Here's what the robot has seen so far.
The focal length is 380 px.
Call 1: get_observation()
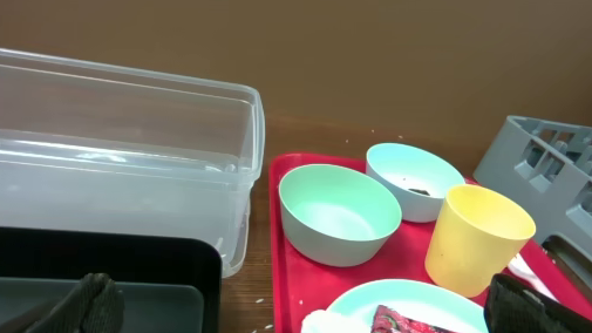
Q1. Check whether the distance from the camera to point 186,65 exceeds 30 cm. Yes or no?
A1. Yes

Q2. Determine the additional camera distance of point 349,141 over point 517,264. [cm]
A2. 20.1 cm

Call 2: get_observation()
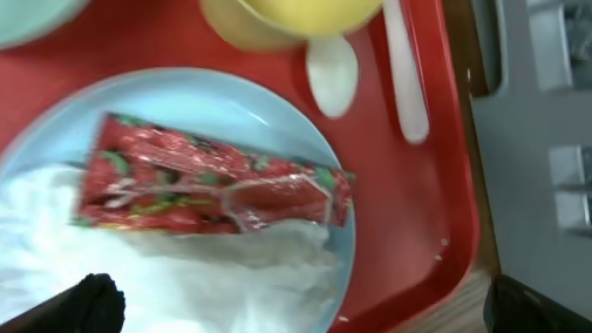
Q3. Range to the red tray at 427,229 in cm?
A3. 27.6 cm

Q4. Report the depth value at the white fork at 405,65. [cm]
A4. 24.8 cm

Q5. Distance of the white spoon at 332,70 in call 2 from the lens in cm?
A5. 22.9 cm

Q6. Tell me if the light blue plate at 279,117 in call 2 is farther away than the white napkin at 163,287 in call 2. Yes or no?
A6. Yes

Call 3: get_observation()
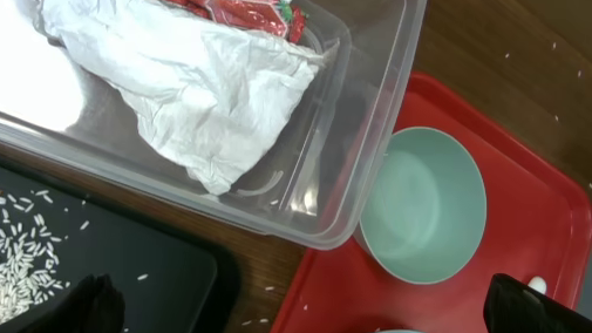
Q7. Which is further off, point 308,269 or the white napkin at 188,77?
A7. Point 308,269

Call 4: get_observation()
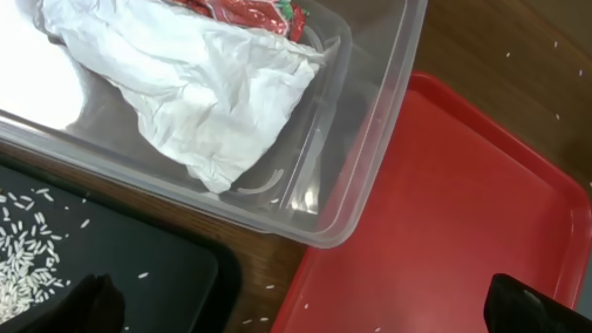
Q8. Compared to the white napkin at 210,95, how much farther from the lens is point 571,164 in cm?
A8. 16.2 cm

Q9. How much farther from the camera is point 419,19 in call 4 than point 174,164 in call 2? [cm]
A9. 3.8 cm

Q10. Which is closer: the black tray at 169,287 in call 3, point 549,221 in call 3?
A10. The black tray at 169,287 in call 3

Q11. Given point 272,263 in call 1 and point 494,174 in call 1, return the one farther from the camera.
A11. Point 494,174 in call 1

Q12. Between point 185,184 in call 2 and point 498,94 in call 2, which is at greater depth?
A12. Point 498,94 in call 2

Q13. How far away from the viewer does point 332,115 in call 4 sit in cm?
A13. 31.1 cm

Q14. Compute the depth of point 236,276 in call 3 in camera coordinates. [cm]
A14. 28.4 cm

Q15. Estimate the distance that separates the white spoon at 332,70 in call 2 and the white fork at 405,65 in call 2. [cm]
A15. 5.4 cm

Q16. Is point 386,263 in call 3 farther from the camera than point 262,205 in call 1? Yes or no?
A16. No

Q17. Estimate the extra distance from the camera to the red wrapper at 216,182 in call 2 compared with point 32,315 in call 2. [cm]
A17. 12.8 cm

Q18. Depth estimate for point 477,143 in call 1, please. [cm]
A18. 69.5 cm

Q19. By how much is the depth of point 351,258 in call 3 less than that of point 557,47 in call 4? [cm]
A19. 10.7 cm

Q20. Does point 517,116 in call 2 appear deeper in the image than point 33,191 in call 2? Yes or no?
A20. Yes

